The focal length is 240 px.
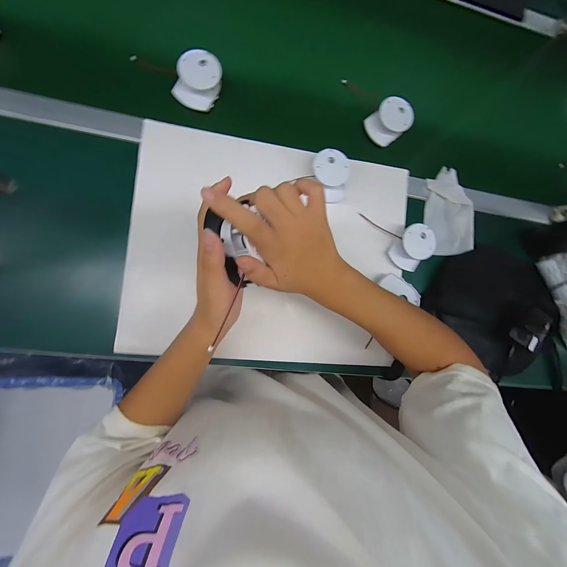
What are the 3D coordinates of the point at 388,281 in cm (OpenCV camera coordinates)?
(18.6, -0.4, 43.3)

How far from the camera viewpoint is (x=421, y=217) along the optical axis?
0.476 metres

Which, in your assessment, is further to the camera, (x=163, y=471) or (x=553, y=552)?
(x=163, y=471)

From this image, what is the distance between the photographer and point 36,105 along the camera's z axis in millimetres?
579

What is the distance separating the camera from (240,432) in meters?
0.255

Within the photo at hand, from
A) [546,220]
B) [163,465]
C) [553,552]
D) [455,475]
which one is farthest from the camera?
[546,220]

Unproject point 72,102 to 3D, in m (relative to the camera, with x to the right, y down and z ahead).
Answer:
(-0.534, -0.459, 0.618)

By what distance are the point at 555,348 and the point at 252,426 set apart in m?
0.649

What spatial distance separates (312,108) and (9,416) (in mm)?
1380

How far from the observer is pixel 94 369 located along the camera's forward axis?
550mm

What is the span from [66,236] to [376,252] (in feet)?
2.330

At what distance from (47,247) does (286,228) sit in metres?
0.625

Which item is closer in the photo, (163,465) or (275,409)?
(163,465)

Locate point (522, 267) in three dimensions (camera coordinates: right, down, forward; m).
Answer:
(0.461, -0.030, 0.470)

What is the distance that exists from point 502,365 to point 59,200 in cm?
100.9

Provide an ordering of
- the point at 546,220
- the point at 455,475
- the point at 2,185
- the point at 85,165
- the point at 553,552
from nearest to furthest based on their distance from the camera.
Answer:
the point at 553,552 < the point at 455,475 < the point at 2,185 < the point at 546,220 < the point at 85,165

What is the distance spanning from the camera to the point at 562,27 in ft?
1.859

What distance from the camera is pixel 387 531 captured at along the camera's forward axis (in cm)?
17.4

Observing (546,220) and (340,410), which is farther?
(546,220)

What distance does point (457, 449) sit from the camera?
227 mm

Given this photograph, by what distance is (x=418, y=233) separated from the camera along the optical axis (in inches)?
17.18

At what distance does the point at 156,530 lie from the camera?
0.182 m

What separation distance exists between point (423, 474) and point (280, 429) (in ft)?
0.437
